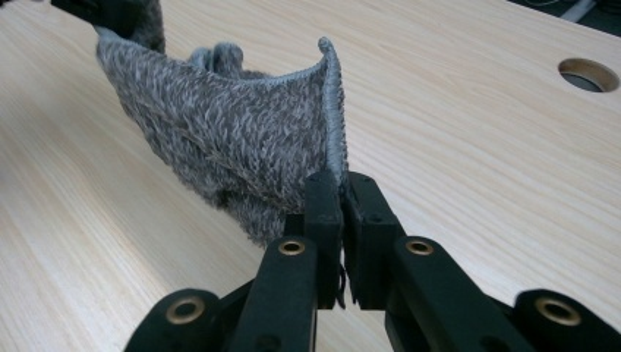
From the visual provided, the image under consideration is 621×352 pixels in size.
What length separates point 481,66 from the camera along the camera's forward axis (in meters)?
0.30

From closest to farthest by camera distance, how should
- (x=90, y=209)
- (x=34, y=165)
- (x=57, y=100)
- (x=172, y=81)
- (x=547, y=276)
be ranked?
1. (x=172, y=81)
2. (x=547, y=276)
3. (x=90, y=209)
4. (x=34, y=165)
5. (x=57, y=100)

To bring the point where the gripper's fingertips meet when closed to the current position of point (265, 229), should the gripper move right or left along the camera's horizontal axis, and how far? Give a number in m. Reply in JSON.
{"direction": "left", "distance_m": 0.030}

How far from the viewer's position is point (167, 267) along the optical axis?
19.2 cm

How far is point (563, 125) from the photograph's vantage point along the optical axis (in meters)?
0.26

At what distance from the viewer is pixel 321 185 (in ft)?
0.30

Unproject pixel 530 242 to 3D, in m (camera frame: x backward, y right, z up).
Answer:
(-0.198, 0.139, -0.042)

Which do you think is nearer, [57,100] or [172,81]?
[172,81]

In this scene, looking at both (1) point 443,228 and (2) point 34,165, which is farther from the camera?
(2) point 34,165

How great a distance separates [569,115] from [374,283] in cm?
28.1

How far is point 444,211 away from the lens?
0.21 metres

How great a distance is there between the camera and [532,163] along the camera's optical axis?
23.3cm

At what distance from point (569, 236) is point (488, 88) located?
0.464 ft

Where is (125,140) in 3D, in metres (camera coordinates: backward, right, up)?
(-0.251, -0.146, 0.028)

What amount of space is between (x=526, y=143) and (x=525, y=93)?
2.40 inches

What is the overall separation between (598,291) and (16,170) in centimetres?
39.3

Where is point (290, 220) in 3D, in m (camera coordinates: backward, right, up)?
(-0.090, -0.005, -0.013)

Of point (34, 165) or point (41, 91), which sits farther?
point (41, 91)

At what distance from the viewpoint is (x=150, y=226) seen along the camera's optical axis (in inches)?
8.18

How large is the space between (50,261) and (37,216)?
1.55 inches

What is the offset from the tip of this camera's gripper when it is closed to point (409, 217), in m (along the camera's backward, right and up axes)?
(-0.097, 0.056, -0.021)

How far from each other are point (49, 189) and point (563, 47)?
18.45 inches

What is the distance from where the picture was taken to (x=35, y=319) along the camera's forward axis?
17.6 cm

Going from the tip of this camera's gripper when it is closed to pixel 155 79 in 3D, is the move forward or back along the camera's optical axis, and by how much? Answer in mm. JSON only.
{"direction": "forward", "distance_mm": 29}

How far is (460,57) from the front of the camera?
30.7 centimetres

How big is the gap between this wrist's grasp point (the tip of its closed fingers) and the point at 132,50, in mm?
125

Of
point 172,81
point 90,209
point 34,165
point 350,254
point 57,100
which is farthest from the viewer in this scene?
point 57,100
